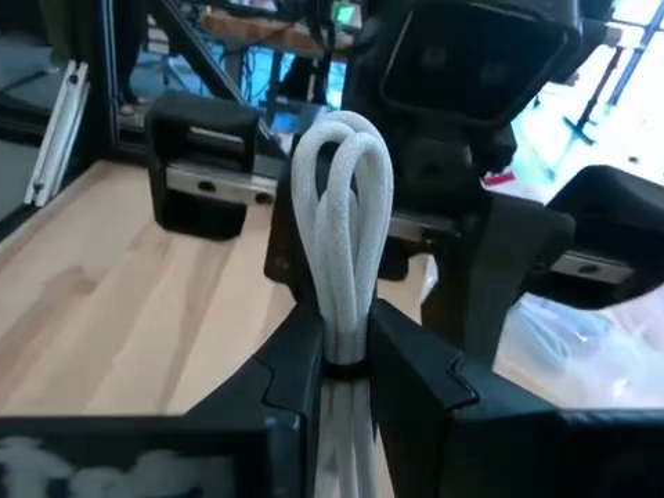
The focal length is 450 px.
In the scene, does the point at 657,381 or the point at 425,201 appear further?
the point at 657,381

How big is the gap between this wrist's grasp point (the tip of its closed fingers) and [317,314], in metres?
0.01

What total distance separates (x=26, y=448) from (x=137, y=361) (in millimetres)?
286

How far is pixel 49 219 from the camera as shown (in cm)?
39.6

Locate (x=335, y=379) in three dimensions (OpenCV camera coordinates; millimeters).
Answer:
(1, 28, 97)

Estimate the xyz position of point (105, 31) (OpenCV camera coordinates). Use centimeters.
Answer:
(-22.3, -21.5, 43.1)

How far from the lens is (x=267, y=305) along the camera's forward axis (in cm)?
36.4

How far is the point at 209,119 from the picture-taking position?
5.62 inches

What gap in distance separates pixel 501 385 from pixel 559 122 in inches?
170.36

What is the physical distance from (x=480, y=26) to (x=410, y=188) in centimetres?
5.2

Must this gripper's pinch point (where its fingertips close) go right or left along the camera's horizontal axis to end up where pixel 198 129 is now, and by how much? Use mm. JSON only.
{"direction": "left", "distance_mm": 48}

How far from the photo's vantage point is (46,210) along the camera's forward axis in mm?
405

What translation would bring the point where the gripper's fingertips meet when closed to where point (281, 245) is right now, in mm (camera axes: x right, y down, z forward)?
(-22, -20, 43)

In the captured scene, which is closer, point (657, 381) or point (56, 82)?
point (657, 381)

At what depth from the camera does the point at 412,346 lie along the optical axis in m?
0.08

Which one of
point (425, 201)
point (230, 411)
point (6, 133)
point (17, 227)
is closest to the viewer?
point (230, 411)

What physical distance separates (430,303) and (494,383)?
0.10 metres

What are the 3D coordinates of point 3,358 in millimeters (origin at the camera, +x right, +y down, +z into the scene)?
(-208, 70, 273)

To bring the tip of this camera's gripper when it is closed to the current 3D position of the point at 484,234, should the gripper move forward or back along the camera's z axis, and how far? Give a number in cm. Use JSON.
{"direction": "forward", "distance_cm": 3.1}

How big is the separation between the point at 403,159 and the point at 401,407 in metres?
0.09

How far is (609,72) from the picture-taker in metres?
3.67

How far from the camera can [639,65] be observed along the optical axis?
12.031 ft

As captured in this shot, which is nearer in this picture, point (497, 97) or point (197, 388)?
point (497, 97)

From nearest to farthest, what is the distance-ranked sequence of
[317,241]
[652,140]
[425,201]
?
1. [317,241]
2. [425,201]
3. [652,140]

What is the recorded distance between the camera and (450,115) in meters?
0.15

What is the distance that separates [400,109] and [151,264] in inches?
11.48

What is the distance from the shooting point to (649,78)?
12.086ft
